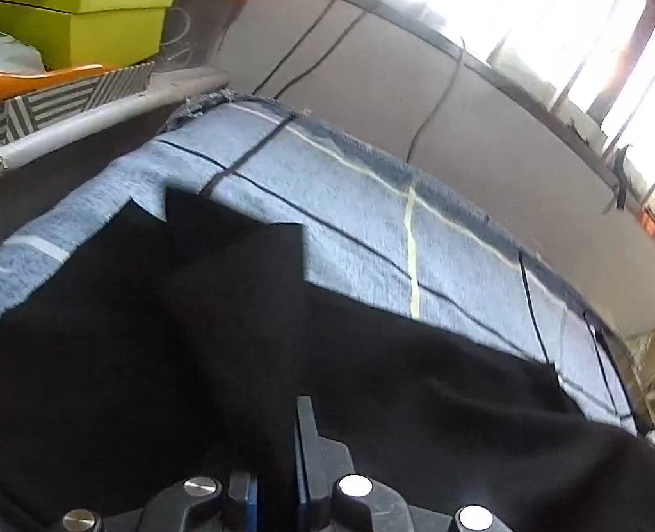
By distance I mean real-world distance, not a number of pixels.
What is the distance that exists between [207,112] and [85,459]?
347 mm

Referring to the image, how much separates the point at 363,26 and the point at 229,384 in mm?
617

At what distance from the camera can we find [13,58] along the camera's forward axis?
0.215 metres

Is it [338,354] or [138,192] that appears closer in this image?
[338,354]

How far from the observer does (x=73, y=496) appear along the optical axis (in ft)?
0.280

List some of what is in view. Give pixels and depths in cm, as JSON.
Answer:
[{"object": "cluttered shelf", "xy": [20, 142], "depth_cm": 22.1}, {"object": "blue checked cover", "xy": [379, 212], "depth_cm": 36.8}]

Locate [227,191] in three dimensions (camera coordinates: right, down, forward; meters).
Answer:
(-0.064, -0.049, 0.250)

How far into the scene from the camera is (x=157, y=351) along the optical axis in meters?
0.140

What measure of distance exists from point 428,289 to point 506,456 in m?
0.147

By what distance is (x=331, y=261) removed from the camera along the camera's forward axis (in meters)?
0.256

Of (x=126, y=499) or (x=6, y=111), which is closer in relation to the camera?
(x=126, y=499)

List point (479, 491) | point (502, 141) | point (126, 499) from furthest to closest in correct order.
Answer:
point (502, 141), point (479, 491), point (126, 499)

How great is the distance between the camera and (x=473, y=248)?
1.370 feet

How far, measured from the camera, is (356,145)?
438mm

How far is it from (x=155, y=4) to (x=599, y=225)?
790 mm

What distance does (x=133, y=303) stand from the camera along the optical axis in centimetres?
15.0

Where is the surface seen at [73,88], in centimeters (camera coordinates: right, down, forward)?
(-20.5, -15.8, 25.8)

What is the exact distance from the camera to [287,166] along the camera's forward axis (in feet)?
1.139
